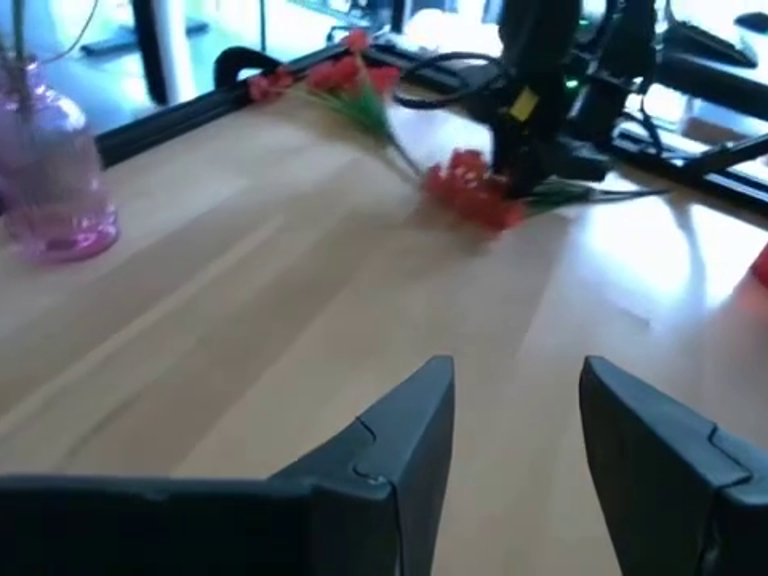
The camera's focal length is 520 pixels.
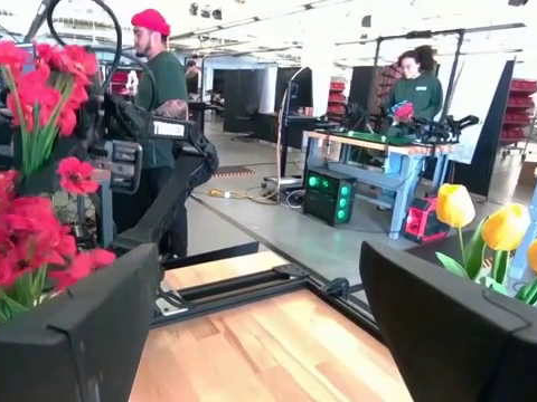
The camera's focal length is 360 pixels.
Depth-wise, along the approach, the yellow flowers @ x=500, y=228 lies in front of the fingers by 202 mm.
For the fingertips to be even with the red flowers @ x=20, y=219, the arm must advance 191 mm.
